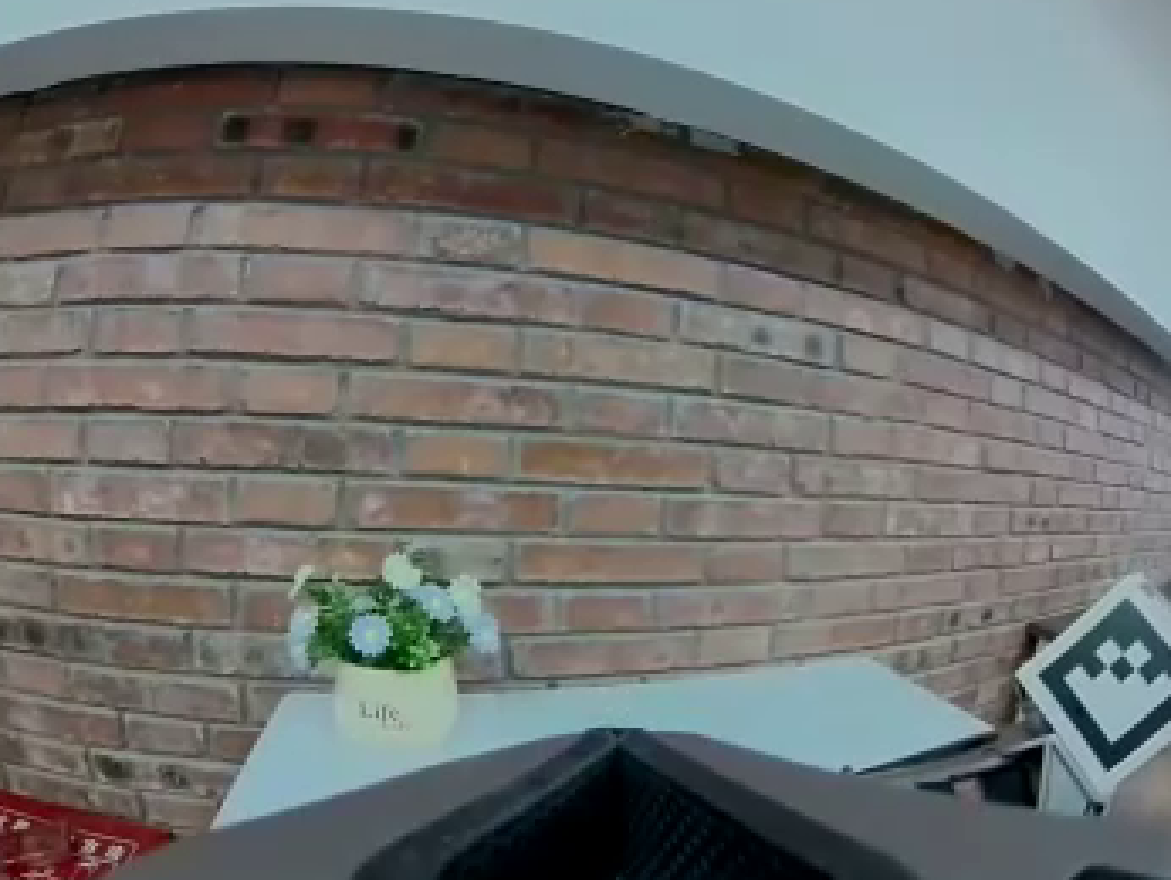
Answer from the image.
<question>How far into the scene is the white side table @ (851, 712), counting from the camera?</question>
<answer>22.0 inches</answer>
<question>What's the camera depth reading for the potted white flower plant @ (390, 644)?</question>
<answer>16.5 inches</answer>
